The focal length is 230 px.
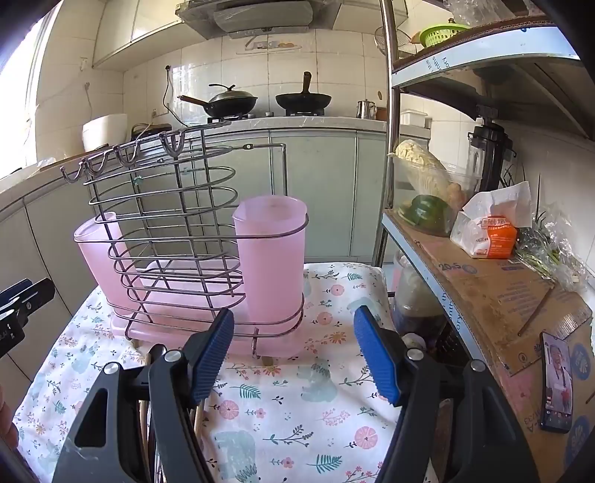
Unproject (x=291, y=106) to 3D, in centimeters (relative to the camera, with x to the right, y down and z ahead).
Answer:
(-2.7, -78.9, 105.0)

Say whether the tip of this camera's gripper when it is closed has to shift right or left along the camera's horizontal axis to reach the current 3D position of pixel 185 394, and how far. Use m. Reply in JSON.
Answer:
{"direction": "left", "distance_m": 0.038}

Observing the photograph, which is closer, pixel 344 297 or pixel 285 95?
pixel 344 297

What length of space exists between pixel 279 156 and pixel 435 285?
856 mm

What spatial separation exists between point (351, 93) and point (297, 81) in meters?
0.371

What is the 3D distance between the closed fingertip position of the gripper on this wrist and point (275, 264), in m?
0.059

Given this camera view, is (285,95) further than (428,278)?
Yes

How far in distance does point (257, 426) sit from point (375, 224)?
1.101m

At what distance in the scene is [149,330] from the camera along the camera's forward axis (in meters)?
0.226

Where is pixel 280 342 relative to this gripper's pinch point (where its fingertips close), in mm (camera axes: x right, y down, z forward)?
(-18, 55, 93)

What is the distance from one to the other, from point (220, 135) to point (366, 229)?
85.8cm

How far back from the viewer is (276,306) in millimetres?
204

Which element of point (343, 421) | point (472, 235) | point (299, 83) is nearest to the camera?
point (343, 421)

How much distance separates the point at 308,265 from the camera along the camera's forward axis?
376 mm

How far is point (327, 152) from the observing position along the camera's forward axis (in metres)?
0.952

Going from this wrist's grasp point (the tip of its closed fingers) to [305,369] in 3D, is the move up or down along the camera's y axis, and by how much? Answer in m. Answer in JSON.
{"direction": "down", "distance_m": 0.092}

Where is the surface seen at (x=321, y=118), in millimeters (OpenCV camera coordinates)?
(109, -583, 869)

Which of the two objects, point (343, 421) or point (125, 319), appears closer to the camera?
point (343, 421)

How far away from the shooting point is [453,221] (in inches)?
16.47

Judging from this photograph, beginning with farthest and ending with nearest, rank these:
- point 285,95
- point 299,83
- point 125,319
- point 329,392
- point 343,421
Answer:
1. point 299,83
2. point 285,95
3. point 125,319
4. point 329,392
5. point 343,421

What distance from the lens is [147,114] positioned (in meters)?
1.242

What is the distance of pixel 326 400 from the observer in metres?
0.189

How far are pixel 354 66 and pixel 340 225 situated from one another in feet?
3.717

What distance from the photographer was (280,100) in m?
1.045

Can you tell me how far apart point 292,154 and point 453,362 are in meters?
1.015

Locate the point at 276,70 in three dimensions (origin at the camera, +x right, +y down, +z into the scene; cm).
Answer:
(-13.1, -121.4, 116.6)

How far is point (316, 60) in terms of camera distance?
112.2 centimetres
